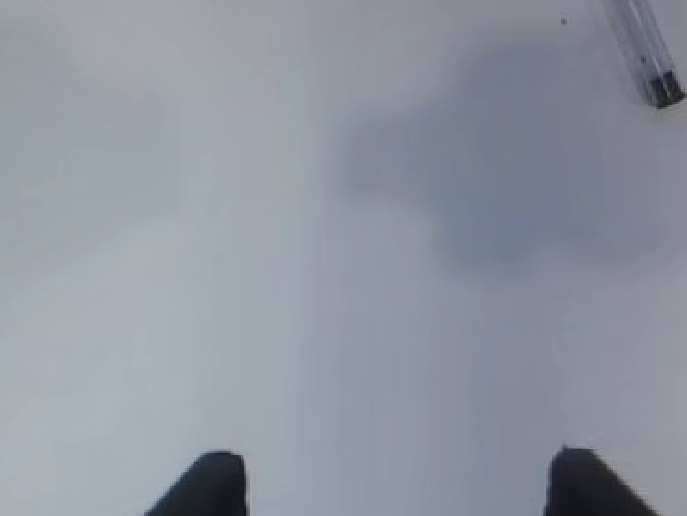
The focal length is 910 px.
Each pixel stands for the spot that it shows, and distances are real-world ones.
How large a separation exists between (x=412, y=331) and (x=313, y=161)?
0.06 m

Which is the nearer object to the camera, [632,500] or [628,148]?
[632,500]

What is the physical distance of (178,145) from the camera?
24.9cm

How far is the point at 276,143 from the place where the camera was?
0.25 m

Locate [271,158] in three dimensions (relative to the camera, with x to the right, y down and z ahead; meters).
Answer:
(-0.020, -0.027, 0.251)

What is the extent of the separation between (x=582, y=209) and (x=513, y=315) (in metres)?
0.04

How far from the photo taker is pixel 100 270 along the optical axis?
25.0cm

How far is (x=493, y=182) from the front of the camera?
25.5cm

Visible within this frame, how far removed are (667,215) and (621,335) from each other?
37 millimetres

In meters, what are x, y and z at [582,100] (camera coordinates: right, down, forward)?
(0.067, -0.044, 0.256)

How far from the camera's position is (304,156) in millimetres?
252

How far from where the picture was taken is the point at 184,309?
0.828ft

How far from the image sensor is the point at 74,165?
0.813 feet

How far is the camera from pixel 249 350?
0.25m

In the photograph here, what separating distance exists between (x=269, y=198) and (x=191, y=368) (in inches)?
2.04

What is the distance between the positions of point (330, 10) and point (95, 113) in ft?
0.23

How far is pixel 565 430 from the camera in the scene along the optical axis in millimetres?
261

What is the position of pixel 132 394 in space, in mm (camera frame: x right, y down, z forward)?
(-58, 38, 253)

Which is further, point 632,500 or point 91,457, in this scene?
point 91,457

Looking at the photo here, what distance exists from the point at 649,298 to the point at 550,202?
40 mm

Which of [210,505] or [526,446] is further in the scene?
[526,446]
